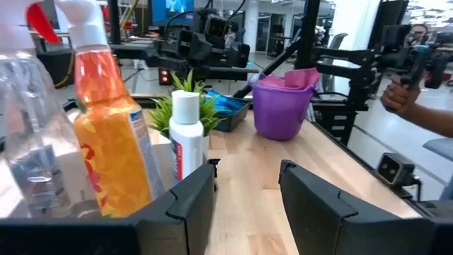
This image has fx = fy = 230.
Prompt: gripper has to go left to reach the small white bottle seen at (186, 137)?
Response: Yes.

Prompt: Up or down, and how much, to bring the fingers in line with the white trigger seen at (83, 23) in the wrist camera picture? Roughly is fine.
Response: Up 0.08 meters.

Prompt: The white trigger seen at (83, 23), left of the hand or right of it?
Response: Left.

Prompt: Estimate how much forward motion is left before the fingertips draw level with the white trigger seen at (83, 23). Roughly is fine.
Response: ~0.15 meters.

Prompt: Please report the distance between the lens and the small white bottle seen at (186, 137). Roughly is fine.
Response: ~0.21 meters.

